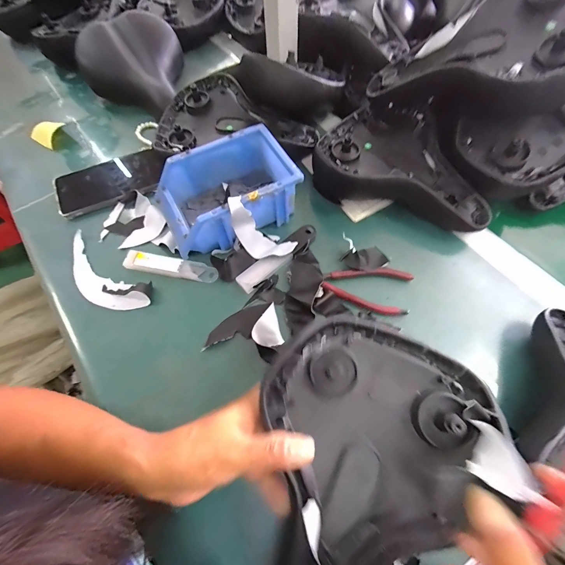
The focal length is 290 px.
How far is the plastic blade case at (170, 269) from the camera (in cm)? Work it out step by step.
Edges: (124, 258), (218, 276)
Real size: about 12.7 cm
Apparent size = sqrt((218 - 124)^2 + (276 - 258)^2) = 96 px
Depth = focal length * real size / apparent size = 290 * 12.7 / 96 = 38.4 cm
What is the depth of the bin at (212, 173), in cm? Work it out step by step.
Edges: (166, 222), (296, 165)
Real size: about 19.3 cm
Apparent size = sqrt((296 - 166)^2 + (222 - 165)^2) = 142 px
Depth = focal length * real size / apparent size = 290 * 19.3 / 142 = 39.4 cm
